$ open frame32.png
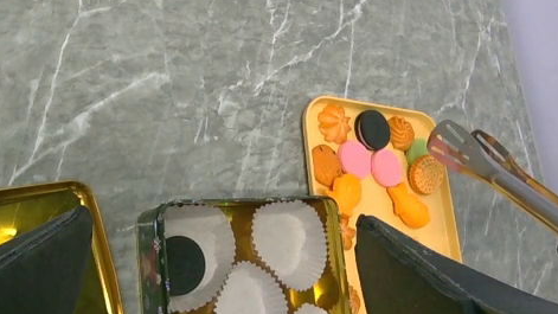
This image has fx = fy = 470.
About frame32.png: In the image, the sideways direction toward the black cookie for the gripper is left.
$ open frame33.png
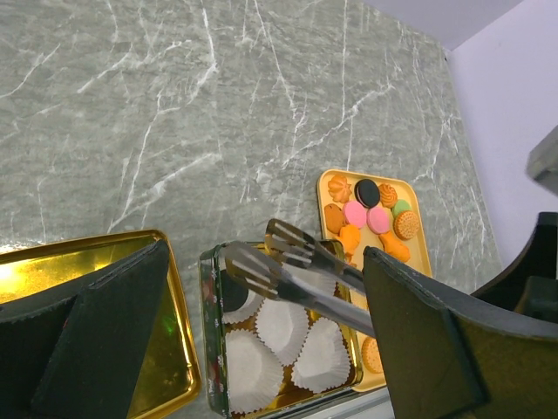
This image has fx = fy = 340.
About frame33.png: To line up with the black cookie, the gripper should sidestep right.
